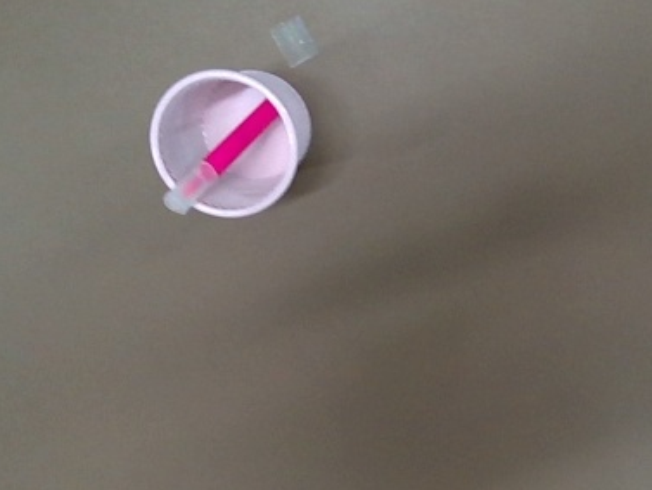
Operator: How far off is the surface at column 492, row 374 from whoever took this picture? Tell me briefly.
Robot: The depth is 55.3cm.
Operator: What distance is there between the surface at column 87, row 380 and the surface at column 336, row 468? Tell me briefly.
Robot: I get 22.7cm.
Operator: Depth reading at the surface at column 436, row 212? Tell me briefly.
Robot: I'd say 51.9cm.
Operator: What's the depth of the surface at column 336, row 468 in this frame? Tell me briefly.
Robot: Maybe 59.5cm.
